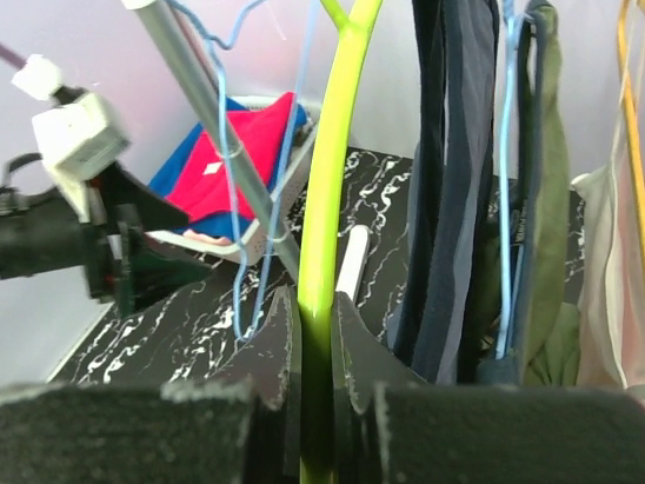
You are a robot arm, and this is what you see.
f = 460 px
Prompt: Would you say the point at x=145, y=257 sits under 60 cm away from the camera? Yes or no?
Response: Yes.

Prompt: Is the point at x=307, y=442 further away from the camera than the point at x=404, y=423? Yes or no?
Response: Yes.

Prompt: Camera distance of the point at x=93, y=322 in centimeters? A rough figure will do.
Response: 84 cm.

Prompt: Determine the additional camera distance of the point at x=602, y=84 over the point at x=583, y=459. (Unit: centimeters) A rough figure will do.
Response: 52 cm.

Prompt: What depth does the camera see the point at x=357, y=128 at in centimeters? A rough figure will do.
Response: 86 cm.

